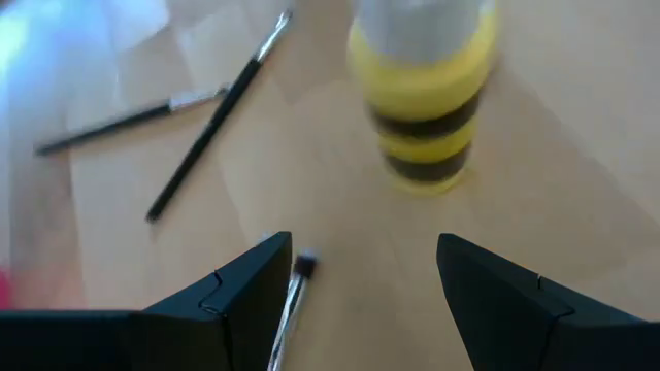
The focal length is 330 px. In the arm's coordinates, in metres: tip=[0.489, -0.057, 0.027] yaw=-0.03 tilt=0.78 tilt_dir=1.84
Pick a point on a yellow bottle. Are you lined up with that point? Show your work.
Yellow bottle: at (425, 95)
Going straight down, the gripper lands at: (379, 262)
Offset right in the image ≈ 0.024 m
Offset up in the image ≈ 0.024 m
Image right, in the arm's axes = (cos(yaw), sin(yaw)) = (cos(-0.03), sin(-0.03)) = (1.000, -0.030)
Image up, in the arm's axes = (-sin(yaw), cos(yaw)) = (0.030, 1.000)
Move = offset right * image right + offset up * image up = 0.024 * (1.000, -0.030) + 0.024 * (0.030, 1.000) = (0.025, 0.023) m
Goal = tip + move = (0.489, -0.057) + (0.025, 0.023) = (0.514, -0.034) m
Length of the move = sqrt(0.025^2 + 0.023^2) = 0.034 m
Lined up (within 0.02 m)? 0.034 >= 0.02, so no
